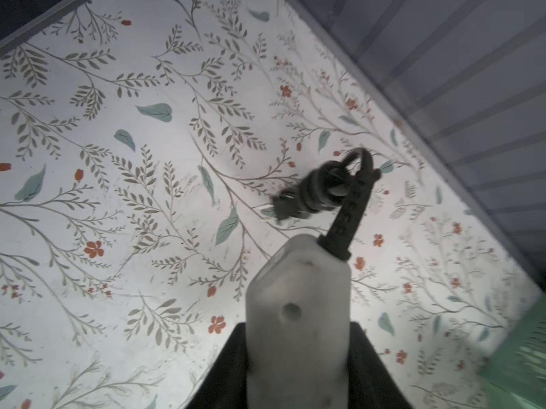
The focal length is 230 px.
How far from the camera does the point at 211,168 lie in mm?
253

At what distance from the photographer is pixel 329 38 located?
32.2cm

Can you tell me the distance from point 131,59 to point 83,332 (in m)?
0.24

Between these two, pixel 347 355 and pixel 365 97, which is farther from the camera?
pixel 365 97

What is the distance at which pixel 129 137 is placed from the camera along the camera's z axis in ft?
0.78

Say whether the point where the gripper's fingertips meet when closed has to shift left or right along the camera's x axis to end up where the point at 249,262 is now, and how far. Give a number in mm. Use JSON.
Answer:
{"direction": "left", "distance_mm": 33}

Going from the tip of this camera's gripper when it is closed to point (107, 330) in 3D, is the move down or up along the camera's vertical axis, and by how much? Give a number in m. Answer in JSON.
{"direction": "down", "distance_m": 0.053}

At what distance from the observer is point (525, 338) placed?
0.31 metres

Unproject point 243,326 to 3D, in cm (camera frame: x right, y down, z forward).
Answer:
(-1.1, 4.5, 9.1)

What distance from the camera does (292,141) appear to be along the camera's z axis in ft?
0.91

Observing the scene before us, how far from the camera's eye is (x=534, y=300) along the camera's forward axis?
350mm

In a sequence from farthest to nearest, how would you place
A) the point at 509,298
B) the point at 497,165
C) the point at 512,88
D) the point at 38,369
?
1. the point at 509,298
2. the point at 497,165
3. the point at 512,88
4. the point at 38,369

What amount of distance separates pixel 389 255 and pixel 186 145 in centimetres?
27.7

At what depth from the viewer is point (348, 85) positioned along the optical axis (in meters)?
0.30

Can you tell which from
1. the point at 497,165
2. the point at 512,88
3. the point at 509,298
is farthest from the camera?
the point at 509,298

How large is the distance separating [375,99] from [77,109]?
0.35 metres

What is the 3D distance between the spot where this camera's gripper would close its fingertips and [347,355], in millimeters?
25

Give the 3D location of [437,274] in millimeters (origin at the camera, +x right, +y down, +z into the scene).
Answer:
(238, 95, 308)

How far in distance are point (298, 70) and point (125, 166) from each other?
0.725ft

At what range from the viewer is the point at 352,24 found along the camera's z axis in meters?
0.30

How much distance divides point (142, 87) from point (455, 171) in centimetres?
46.1

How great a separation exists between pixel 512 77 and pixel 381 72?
0.15m

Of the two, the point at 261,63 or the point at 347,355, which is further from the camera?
the point at 261,63

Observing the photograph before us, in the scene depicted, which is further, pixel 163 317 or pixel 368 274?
pixel 368 274

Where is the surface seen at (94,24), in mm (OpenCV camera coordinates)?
(-172, -165, 242)

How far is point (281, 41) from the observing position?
11.38 inches

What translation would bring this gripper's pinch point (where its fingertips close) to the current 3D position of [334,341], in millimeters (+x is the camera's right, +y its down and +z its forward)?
(10, -9, -23)
